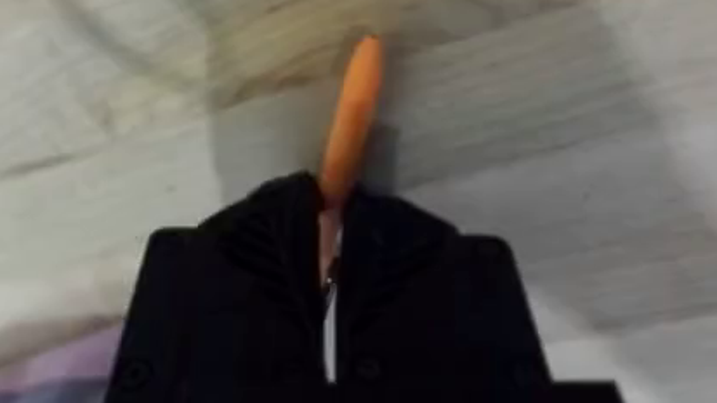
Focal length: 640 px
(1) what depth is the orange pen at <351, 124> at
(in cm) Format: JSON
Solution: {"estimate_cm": 19.2}
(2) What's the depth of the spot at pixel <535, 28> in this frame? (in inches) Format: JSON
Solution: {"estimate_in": 7.0}
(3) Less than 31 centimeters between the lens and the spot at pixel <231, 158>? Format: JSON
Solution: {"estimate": true}
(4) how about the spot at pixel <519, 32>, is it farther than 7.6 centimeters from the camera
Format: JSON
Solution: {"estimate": true}
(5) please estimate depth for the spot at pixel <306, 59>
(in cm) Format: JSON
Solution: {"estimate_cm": 18.3}
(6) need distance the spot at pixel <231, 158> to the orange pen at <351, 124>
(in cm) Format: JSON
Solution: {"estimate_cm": 4.2}
